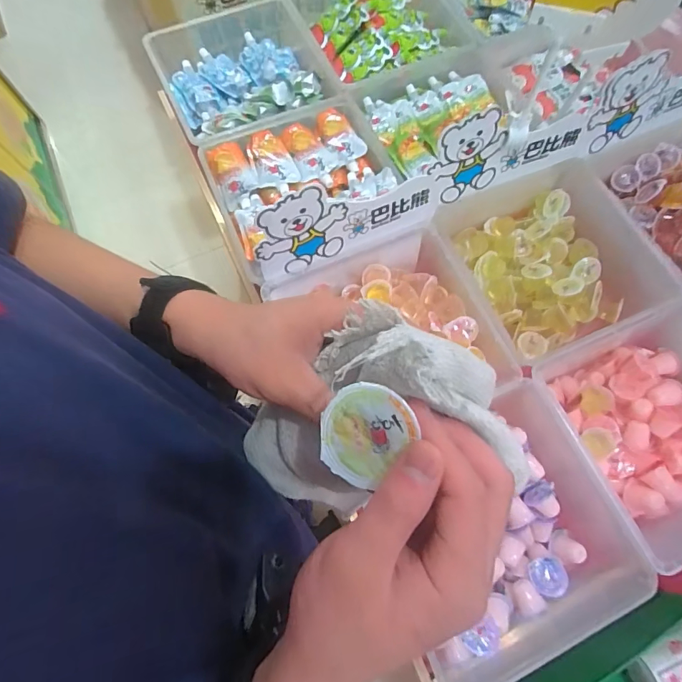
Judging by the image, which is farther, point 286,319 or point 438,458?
point 286,319

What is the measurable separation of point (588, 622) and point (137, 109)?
7.359ft

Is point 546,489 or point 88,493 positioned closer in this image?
point 88,493

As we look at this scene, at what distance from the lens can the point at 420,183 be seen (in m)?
0.612

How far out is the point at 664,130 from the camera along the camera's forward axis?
74.6cm

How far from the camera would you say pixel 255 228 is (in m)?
0.682

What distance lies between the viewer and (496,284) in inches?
28.92

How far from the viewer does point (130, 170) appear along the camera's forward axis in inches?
71.35

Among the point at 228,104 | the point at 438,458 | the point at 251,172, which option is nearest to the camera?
the point at 438,458

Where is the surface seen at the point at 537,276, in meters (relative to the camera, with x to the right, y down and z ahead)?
(0.336, -0.109, 0.708)

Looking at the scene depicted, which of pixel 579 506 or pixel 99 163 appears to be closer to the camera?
pixel 579 506

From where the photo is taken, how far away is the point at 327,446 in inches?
7.86

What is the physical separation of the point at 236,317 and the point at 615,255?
0.728 meters

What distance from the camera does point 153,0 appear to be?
1233 millimetres

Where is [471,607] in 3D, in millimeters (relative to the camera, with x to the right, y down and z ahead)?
(51, 104, 162)

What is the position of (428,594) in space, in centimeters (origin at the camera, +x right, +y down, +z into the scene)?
(3.5, 10.0, 16.5)

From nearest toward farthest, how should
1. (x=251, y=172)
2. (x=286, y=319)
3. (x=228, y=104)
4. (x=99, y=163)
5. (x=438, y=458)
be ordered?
1. (x=438, y=458)
2. (x=286, y=319)
3. (x=251, y=172)
4. (x=228, y=104)
5. (x=99, y=163)

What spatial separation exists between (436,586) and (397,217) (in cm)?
56.2

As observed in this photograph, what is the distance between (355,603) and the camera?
165 millimetres

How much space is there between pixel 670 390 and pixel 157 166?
1928mm

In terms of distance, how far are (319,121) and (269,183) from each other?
6.27 inches

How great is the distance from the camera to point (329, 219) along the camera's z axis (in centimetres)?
59.2

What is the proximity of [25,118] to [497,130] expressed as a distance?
1841mm
